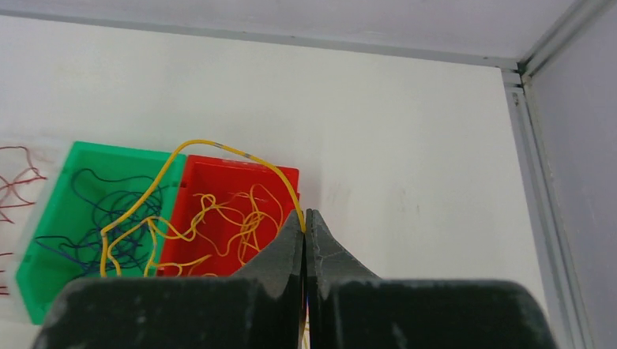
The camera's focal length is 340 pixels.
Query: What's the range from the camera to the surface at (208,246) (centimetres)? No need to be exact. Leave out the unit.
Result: 39
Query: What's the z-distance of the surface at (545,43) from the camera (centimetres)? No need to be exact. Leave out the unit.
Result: 53
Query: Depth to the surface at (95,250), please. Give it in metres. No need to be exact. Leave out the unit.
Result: 0.37
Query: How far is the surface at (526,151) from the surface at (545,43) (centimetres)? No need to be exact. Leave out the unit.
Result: 17
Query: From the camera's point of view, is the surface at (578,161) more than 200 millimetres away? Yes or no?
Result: Yes.
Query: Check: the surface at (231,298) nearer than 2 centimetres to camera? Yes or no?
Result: No.
